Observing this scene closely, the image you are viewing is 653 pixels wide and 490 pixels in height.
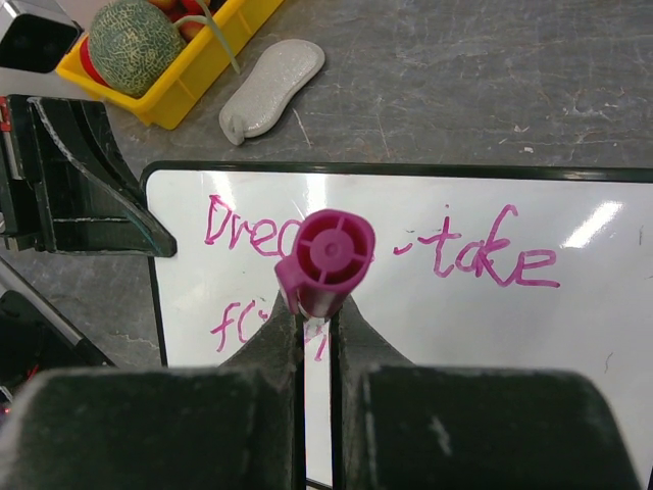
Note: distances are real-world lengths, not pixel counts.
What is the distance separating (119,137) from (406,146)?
1.349ft

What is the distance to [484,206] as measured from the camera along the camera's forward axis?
0.180m

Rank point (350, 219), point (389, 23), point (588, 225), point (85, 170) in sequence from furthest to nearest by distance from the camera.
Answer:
point (389, 23)
point (85, 170)
point (588, 225)
point (350, 219)

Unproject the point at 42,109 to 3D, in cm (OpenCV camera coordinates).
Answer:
(-16.8, -8.1, 23.4)

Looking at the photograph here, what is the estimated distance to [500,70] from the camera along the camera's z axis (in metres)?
0.390

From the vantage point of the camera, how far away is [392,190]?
196 millimetres

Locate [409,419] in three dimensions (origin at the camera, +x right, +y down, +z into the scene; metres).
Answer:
(0.007, 0.014, 0.033)

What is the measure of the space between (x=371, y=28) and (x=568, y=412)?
0.528 m

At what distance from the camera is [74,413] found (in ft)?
0.113

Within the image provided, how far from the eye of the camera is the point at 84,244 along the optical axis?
27.1 centimetres

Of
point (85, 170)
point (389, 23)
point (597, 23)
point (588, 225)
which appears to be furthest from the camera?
point (389, 23)

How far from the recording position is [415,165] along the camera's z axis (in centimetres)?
19.0

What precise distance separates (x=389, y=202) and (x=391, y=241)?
20mm

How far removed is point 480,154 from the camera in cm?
35.7

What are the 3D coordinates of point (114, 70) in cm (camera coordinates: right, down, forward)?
(-24.8, -20.6, 46.7)

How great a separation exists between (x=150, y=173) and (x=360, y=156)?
0.699 ft

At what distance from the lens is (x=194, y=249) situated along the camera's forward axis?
25.5 centimetres

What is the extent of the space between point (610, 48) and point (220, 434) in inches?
18.37

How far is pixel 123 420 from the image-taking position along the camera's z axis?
0.111ft

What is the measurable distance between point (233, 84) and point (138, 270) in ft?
0.879

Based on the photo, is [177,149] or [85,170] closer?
[85,170]

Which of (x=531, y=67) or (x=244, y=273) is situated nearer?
(x=244, y=273)

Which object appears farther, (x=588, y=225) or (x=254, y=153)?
(x=254, y=153)
